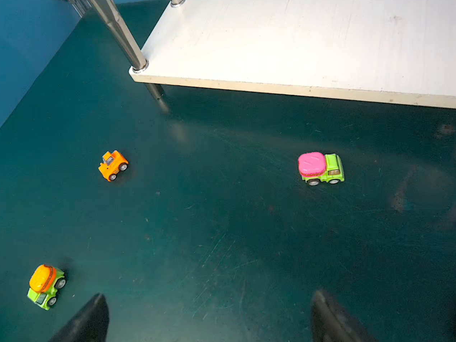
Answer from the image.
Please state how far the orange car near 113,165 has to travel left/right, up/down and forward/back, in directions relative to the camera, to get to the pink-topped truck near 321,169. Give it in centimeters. 28.0 right; 0.5 down; 11.3 back
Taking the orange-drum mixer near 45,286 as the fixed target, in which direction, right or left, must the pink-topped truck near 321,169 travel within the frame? left
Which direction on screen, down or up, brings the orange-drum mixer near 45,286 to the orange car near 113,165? up
